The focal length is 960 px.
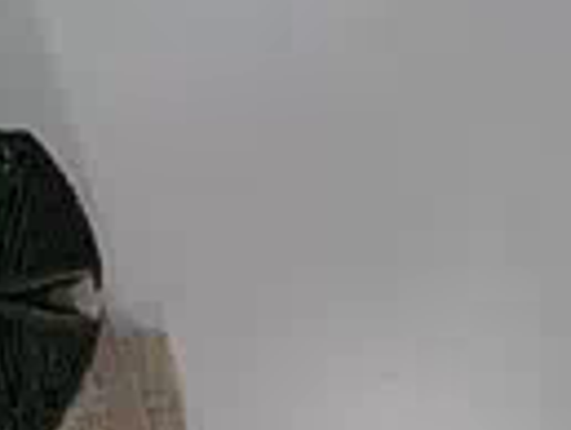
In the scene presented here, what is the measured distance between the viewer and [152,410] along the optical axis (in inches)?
8.98

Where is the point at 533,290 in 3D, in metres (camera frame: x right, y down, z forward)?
(0.080, 0.024, 0.301)

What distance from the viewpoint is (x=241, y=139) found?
0.789ft

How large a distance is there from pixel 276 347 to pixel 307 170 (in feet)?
0.152

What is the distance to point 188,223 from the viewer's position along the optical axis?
0.233m

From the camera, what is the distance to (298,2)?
248 mm

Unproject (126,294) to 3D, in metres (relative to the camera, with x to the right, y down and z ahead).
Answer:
(-0.035, 0.019, 0.225)

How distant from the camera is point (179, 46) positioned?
23.0 centimetres

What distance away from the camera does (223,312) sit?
0.783 ft

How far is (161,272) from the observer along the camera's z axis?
23.0 centimetres

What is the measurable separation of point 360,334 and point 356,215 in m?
0.033

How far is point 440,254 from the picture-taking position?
279 mm

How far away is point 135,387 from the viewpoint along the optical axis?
22.6 cm

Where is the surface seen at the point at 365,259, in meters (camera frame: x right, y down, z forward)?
(0.022, 0.012, 0.263)

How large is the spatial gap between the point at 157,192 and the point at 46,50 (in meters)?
0.039

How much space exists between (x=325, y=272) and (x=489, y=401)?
0.077 m
